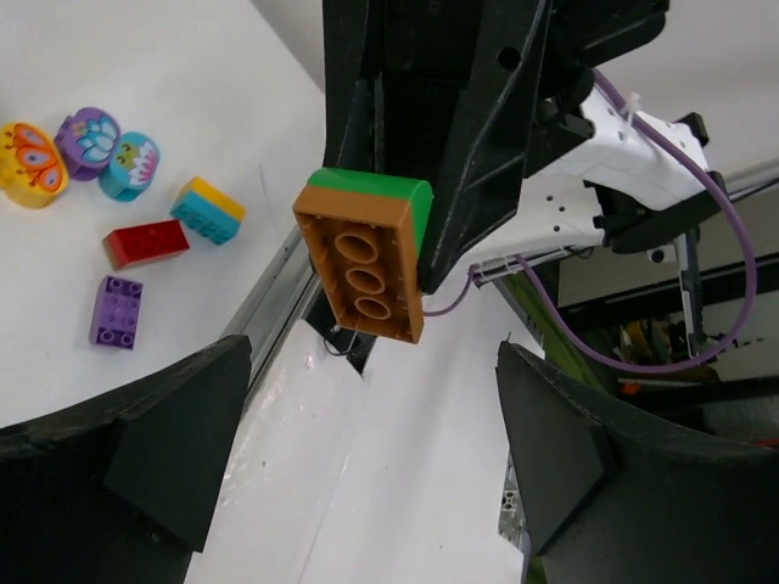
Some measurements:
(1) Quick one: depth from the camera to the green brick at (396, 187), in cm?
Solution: About 13.4 centimeters.
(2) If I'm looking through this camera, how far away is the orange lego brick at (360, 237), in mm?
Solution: About 135 millimeters.
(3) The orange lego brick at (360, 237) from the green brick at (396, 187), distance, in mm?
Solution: About 17 millimeters.
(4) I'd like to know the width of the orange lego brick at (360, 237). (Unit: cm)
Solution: About 3.3 centimeters.
